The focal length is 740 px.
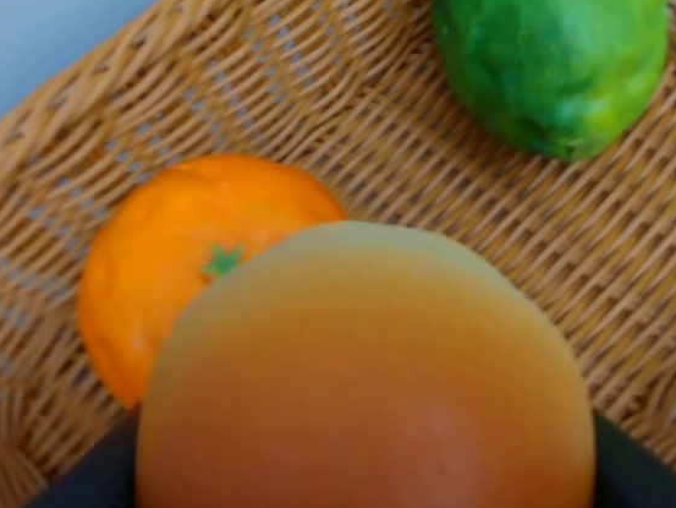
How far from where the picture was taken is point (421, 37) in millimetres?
267

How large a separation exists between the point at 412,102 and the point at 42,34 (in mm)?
130

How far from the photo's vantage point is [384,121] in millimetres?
260

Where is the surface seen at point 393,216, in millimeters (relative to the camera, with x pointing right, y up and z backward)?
(19, 13, -251)

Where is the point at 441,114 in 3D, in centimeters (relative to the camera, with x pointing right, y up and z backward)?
(3.6, 4.9, -26.1)

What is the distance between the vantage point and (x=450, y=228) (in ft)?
0.819

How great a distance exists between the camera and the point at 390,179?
10.05 inches

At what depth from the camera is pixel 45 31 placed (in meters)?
0.254

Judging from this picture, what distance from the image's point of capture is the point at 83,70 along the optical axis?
0.658 feet

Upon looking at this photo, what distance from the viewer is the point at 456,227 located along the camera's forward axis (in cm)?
25.0

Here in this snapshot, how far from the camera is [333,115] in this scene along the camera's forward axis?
0.263 metres

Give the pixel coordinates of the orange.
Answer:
(183, 265)

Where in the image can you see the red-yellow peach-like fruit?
[366,388]

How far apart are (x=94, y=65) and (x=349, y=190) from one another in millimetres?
92
